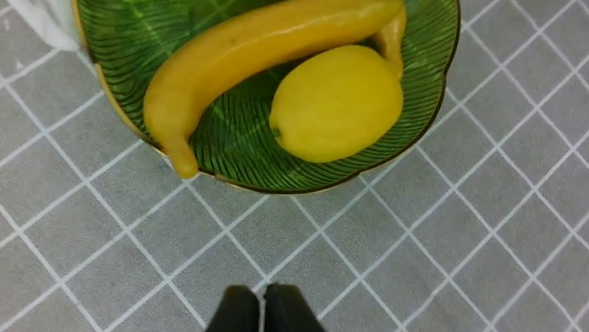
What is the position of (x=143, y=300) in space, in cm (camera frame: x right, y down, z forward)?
(-8.8, 7.9, 34.7)

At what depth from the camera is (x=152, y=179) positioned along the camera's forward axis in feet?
1.217

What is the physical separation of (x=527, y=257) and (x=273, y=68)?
0.213 metres

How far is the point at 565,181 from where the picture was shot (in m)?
0.445

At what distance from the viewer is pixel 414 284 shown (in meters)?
0.393

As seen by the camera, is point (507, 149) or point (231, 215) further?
point (507, 149)

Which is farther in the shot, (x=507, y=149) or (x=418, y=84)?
(x=507, y=149)

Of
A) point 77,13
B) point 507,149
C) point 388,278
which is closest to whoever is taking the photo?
point 77,13

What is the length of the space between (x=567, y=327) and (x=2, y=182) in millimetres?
370

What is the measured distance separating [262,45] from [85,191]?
0.452 ft

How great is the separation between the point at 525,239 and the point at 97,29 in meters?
0.310

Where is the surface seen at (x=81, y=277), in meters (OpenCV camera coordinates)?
(-0.124, 0.065, 0.342)

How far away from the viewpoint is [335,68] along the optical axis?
1.161 ft

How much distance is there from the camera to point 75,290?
0.339m

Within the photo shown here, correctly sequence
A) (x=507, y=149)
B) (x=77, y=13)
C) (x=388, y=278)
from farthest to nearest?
(x=507, y=149) → (x=388, y=278) → (x=77, y=13)

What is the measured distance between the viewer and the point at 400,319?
38.3 centimetres

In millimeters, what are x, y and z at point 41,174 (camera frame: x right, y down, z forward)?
(-152, 5, 355)

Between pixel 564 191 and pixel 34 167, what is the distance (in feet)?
1.174

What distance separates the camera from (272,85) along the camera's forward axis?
1.319ft

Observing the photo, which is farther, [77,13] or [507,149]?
[507,149]

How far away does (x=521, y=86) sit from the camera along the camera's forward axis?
1.514 ft

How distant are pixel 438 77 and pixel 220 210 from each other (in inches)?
6.38

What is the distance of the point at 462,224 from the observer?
415mm
